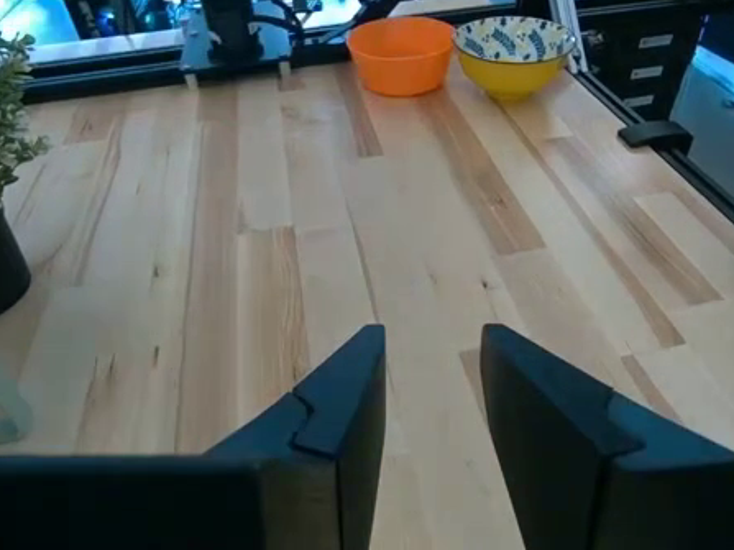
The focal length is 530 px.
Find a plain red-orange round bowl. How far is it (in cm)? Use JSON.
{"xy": [386, 64], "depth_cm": 53.9}
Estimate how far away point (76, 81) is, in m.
0.603
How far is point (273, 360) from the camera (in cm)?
32.1
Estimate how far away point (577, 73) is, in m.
0.587
